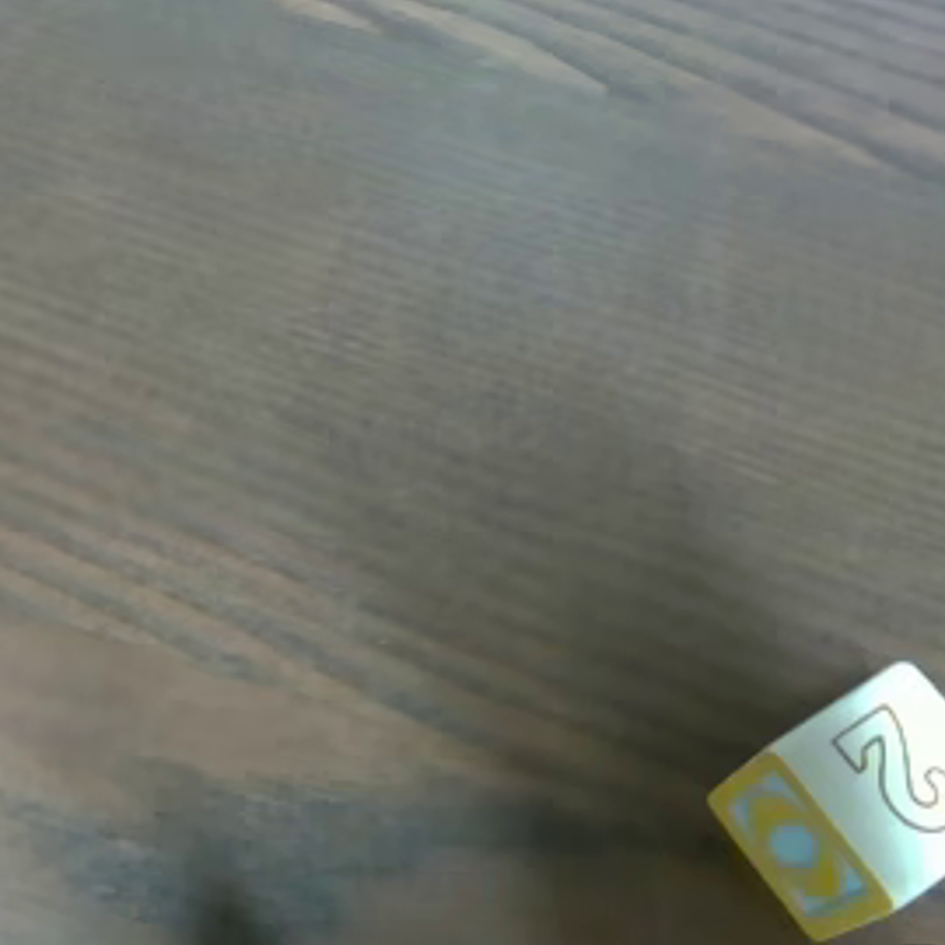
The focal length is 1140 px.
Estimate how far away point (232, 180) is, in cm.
26.4
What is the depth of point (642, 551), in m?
0.225
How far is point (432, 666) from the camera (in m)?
0.212
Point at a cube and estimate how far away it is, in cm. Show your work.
Pixel: (876, 796)
Edges: (808, 722), (930, 884)
Size in pixels = √((930 − 808)² + (884 − 722)²) = 203 px
Physical size ≈ 2.9 cm
Distance from the camera = focal length × physical size / size in pixels = 1140 × 2.9 / 203 = 16.3 cm
